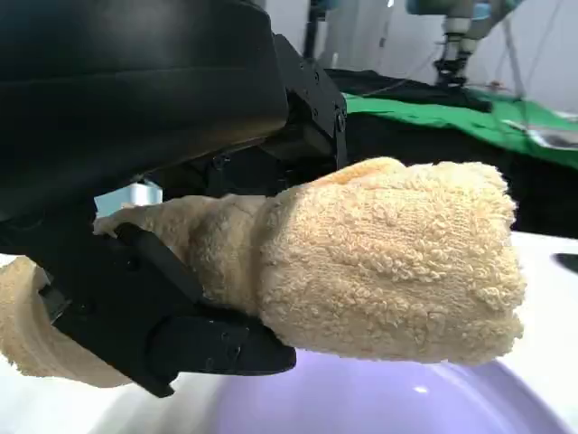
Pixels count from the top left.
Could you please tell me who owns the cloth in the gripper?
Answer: Sorry, the photo can't show that.
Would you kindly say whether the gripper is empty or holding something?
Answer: It's holding something.
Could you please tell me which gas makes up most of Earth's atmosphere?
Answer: Nitrogen.
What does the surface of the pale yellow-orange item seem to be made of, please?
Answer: It seems to be made of looped terry fabric.
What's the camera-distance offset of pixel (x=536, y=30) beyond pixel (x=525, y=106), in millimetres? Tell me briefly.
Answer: The extra depth of pixel (x=536, y=30) over pixel (x=525, y=106) is 350 millimeters.
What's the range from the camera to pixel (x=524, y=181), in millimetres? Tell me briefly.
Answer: Pixel (x=524, y=181) appears at a camera distance of 699 millimeters.
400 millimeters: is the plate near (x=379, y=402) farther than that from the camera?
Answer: Nope.
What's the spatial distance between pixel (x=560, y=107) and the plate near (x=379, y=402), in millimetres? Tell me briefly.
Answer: A straight line from pixel (x=560, y=107) to the plate near (x=379, y=402) would be 1821 millimeters long.
